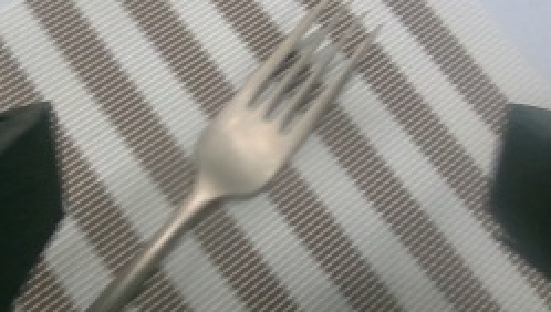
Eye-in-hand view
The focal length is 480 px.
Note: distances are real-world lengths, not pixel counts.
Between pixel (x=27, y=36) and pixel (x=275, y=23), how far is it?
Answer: 0.070 metres.
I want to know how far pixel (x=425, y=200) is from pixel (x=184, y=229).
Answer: 0.068 metres.
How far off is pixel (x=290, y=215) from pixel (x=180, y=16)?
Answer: 0.065 metres.
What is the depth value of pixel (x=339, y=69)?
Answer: 0.144 metres.
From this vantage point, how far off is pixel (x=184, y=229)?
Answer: 0.122 metres.
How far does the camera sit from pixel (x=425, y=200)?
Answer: 0.138 metres.
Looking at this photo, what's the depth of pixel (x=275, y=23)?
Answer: 0.144 metres.
